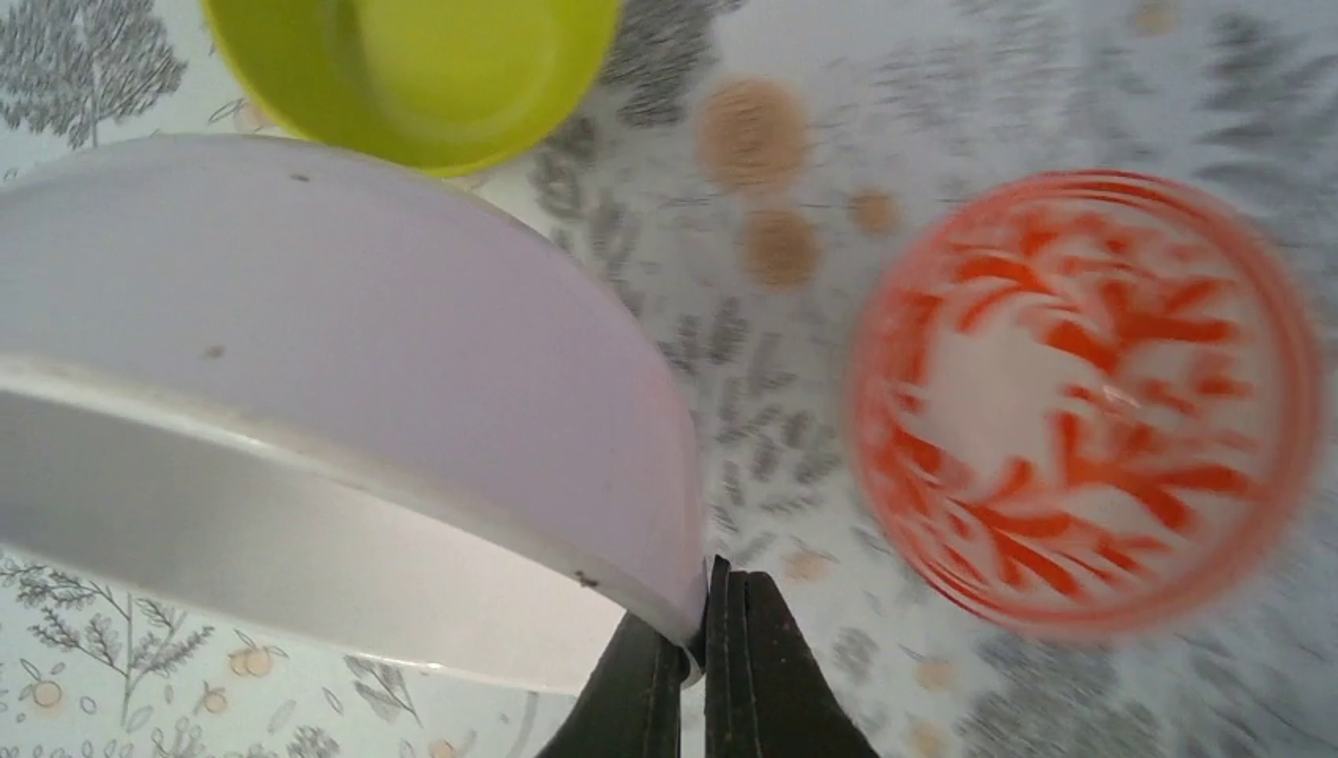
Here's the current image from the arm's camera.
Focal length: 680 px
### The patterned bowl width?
about 115 mm

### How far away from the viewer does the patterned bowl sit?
about 205 mm

